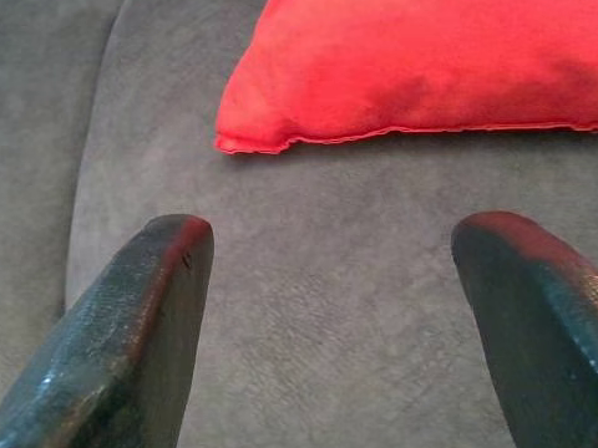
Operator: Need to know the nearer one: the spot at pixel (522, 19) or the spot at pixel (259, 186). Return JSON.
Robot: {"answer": "spot at pixel (522, 19)"}
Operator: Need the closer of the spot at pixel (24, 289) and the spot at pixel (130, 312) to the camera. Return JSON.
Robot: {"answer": "spot at pixel (130, 312)"}
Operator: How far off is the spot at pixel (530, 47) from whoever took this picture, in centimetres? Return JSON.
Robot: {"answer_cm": 23.1}
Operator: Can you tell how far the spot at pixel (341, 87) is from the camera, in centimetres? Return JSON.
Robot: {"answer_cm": 26.9}
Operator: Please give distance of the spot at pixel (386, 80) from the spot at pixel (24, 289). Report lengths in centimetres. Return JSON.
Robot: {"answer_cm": 26.9}
